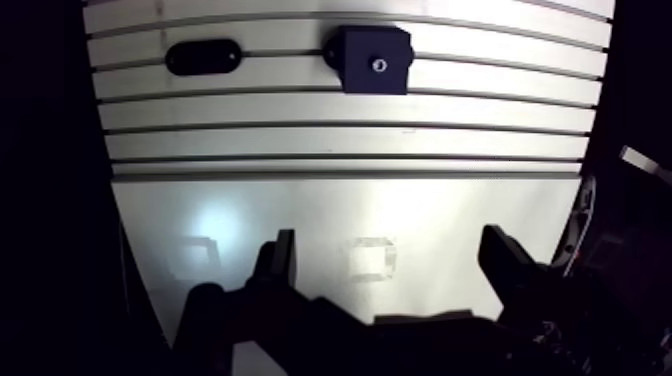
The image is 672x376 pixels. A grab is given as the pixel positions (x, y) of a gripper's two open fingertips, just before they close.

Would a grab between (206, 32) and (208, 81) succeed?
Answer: Yes

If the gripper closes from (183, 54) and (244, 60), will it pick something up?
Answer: No

